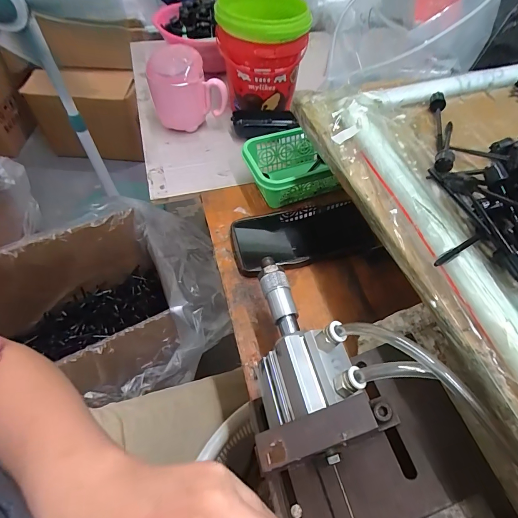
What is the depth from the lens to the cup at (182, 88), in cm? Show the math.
Edge pixels: (187, 45), (187, 132)
Actual size parallel to the image plane ≈ 13.1 cm
Size in pixels = 132 - 45 = 87 px
Focal length ≈ 330 px
Distance = focal length × actual size / size in pixels = 330 × 13.1 / 87 = 49.7 cm
